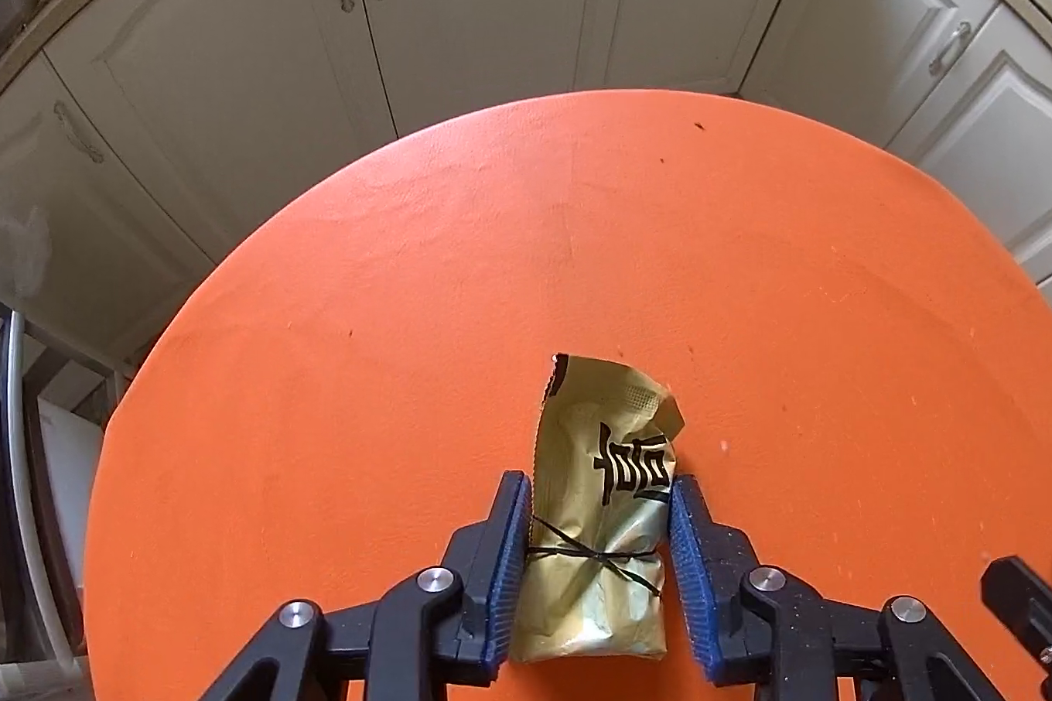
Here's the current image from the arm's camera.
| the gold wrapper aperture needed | 3.0 cm |
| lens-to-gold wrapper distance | 10.4 cm |
